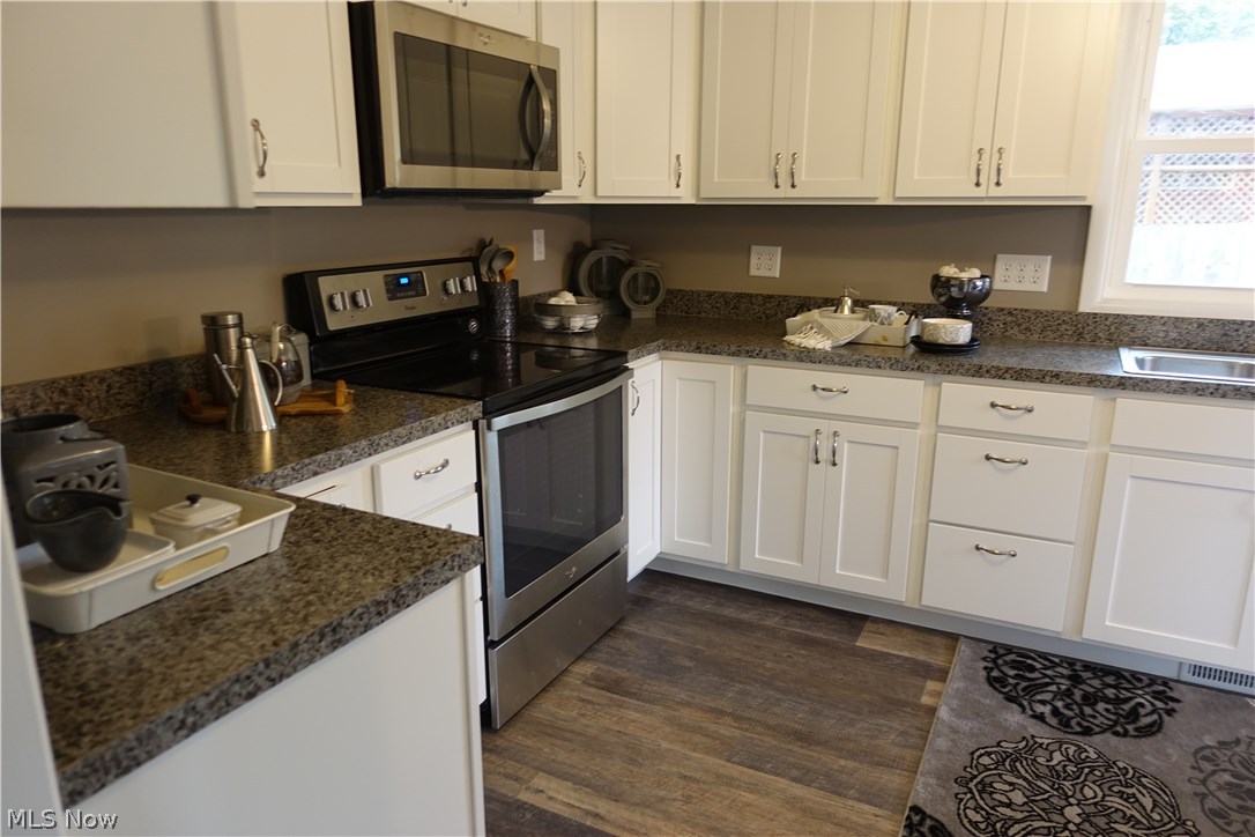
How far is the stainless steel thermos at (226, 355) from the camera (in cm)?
190.1
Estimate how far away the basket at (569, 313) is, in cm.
315.1
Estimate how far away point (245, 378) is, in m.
1.710
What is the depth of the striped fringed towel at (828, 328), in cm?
281.2
